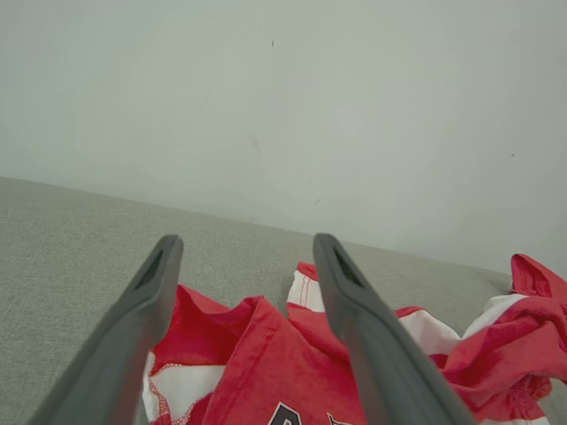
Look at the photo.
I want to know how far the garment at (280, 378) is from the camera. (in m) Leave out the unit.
0.191
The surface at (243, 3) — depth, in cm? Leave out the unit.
48.2
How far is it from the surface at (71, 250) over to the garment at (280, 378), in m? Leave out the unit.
0.211
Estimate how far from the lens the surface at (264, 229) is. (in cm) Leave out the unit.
46.5
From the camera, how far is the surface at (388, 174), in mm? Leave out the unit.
691
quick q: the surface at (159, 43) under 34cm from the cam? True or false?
false
